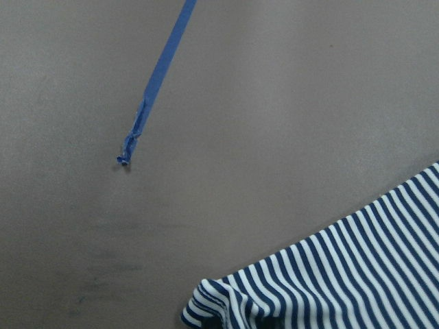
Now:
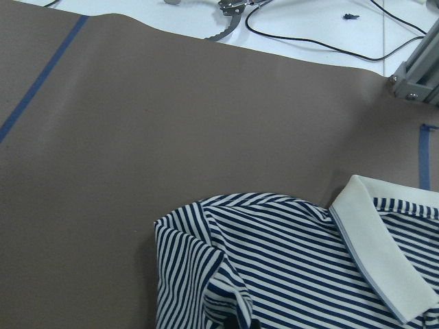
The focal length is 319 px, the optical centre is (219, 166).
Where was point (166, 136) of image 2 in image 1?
[367, 74]
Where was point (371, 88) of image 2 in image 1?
out of view
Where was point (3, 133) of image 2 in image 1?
[157, 78]
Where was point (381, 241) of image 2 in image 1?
out of view
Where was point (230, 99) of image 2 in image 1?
[430, 30]
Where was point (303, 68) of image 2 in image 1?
out of view
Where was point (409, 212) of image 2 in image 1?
out of view
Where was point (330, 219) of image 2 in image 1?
out of view
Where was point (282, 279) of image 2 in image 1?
out of view
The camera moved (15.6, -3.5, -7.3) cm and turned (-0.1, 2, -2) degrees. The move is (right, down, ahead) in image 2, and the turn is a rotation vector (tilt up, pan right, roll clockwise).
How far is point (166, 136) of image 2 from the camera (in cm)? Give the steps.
Same point in image 1: (367, 74)
Lens distortion: small
Corrected for the turn = (367, 74) rotated by (0.1, -2, 2) degrees = (357, 80)
Parallax in x = 357 − 166 = 191 px
Pixels from centre = 357 − 219 = 138 px
Depth = (focal length × move right − pixels from centre × move ahead) ÷ parallax = (319 × 15.6 − 138 × (-7.3)) ÷ 191 = (4976.4 − (-1007.4)) ÷ 191 = 5983.8 ÷ 191 = 31.3 cm
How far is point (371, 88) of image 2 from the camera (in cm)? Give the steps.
Same point in image 1: out of view, so can't triangulate
Depth by eye ≈ 35.3 cm
